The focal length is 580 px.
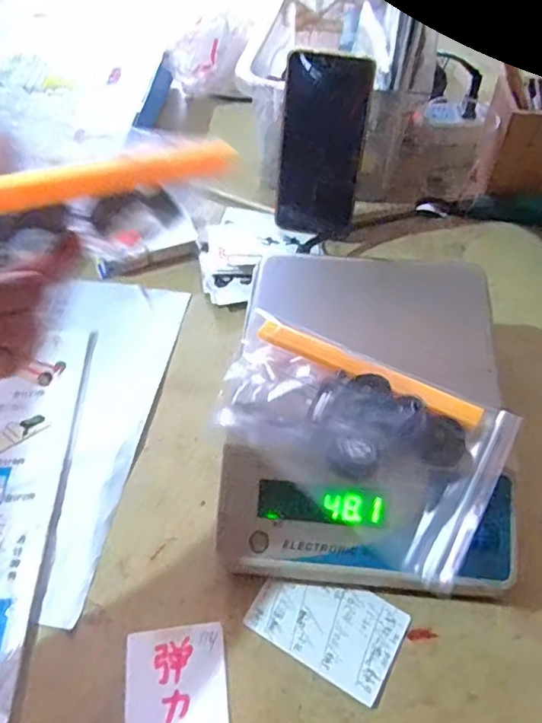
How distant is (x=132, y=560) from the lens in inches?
15.42

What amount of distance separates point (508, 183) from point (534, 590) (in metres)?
0.404

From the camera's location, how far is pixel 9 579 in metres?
0.382

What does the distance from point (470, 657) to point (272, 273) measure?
29.6 cm

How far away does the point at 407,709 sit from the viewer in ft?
1.107

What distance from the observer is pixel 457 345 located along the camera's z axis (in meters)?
0.423

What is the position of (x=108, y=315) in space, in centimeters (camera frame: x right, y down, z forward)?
(-14.8, -4.2, 52.7)

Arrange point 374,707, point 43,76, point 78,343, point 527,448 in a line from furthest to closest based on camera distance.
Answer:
point 43,76, point 78,343, point 527,448, point 374,707

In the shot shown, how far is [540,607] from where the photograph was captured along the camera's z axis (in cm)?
37.2

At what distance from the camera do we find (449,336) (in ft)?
1.408

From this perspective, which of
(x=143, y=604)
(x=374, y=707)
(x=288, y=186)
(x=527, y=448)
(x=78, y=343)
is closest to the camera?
(x=374, y=707)

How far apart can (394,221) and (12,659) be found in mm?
504

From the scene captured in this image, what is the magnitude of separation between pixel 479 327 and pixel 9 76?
62.2 centimetres

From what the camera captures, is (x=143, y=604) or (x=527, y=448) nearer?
(x=143, y=604)

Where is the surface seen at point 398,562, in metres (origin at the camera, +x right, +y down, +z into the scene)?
(0.078, 0.122, 0.353)

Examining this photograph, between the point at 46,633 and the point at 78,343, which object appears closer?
the point at 46,633

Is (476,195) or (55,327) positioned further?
(476,195)

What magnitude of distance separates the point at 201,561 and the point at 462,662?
0.174 meters

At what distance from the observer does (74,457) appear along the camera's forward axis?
437 millimetres

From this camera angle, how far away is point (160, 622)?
0.367m

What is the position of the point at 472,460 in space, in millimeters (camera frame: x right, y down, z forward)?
(121, 59, 349)

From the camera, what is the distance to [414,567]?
351 millimetres

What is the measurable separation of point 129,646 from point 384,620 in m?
0.159
